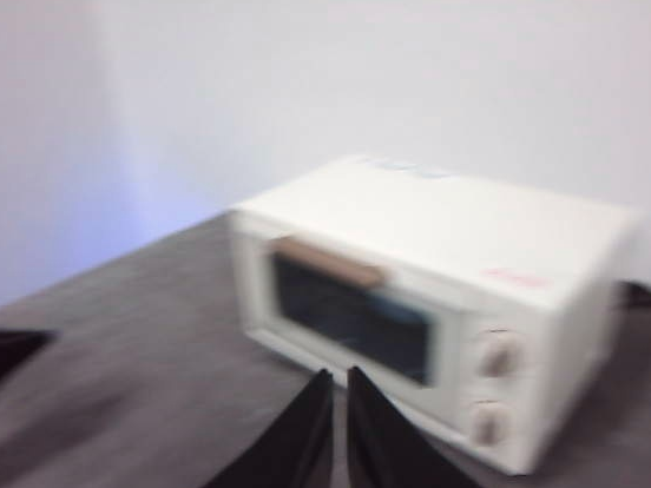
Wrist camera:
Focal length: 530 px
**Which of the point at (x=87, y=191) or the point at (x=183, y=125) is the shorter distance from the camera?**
the point at (x=183, y=125)

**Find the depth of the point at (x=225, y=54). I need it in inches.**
40.7 inches

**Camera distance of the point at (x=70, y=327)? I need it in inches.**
29.7 inches

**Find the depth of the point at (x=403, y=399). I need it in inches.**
20.8 inches

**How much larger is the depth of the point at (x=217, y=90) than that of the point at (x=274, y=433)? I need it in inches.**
39.3 inches

